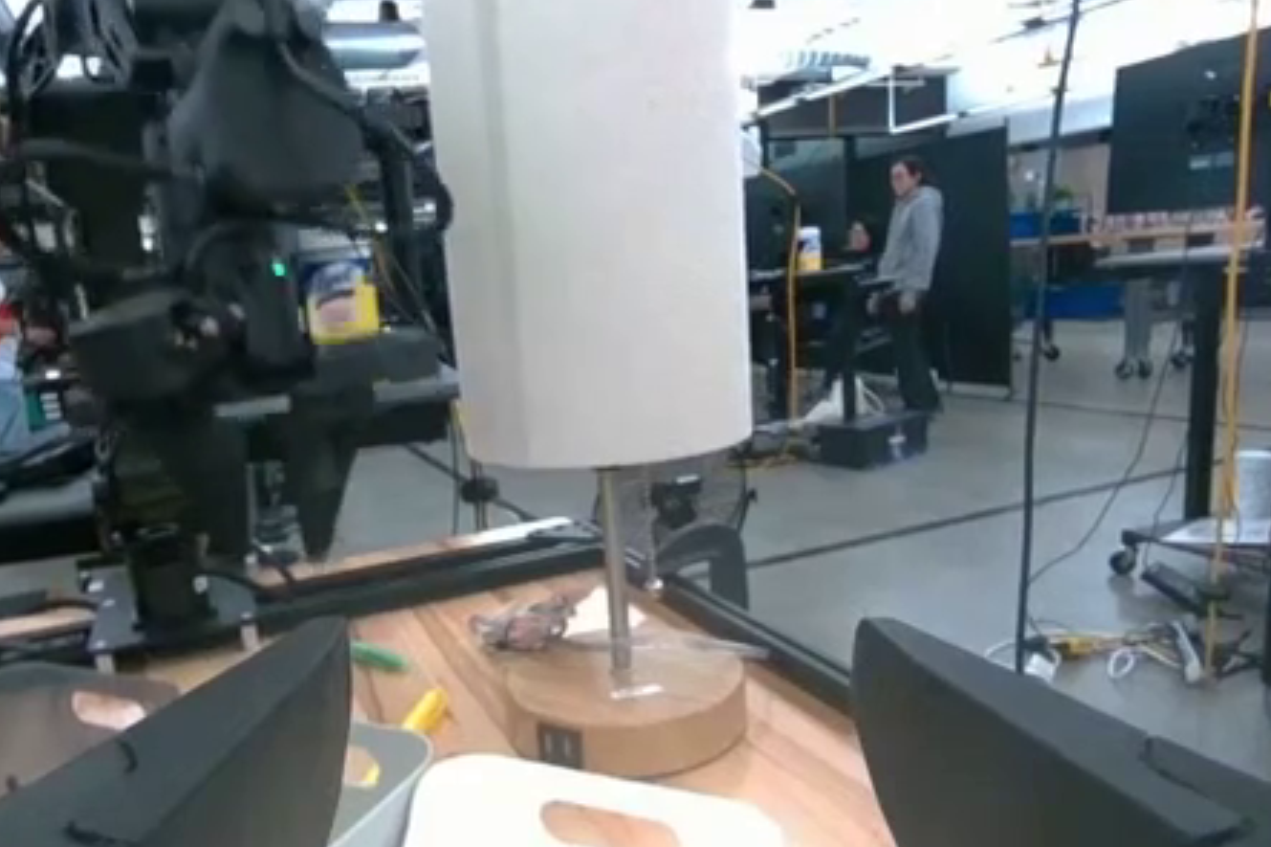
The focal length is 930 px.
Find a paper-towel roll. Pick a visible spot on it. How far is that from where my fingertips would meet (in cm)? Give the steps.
Where the fingertips would meet: pixel (607, 659), depth ~ 10.9 cm
Paper-towel roll: pixel (580, 61), depth ~ 38.7 cm
Ahead = object depth - fingertip depth = 38.7 - 10.9 = 27.8 cm
Right of the fingertips ~ 1.6 cm
Down from the fingertips ~ -20.2 cm
Straight-line distance = sqrt(ahead**2 + right**2 + down**2) = sqrt(27.8**2 + 1.6**2 + (-20.2)**2) = 34.4 cm
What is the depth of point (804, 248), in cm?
511.0
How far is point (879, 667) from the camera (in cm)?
10.0
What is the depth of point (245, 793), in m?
0.073
